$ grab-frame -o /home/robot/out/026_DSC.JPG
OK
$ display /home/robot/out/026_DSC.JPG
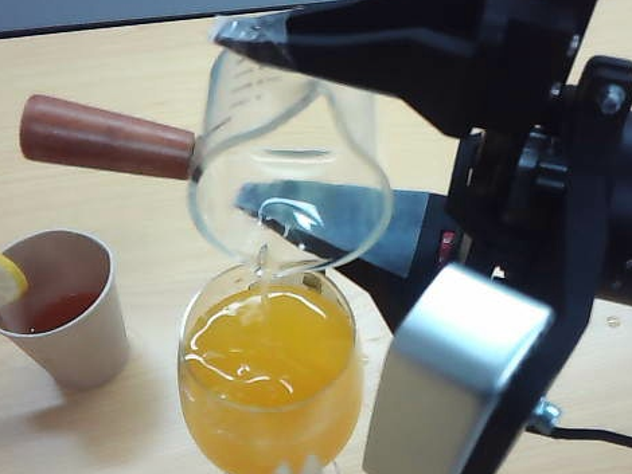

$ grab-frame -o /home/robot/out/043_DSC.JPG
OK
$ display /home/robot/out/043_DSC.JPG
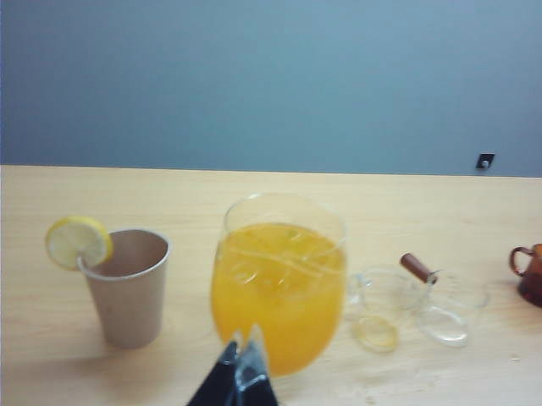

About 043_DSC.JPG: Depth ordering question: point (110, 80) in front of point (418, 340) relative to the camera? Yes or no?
no

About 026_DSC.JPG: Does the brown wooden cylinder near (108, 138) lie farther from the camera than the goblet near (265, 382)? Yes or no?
no

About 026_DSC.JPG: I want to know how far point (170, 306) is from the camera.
about 0.464 meters

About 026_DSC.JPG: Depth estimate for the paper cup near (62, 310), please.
about 0.421 meters

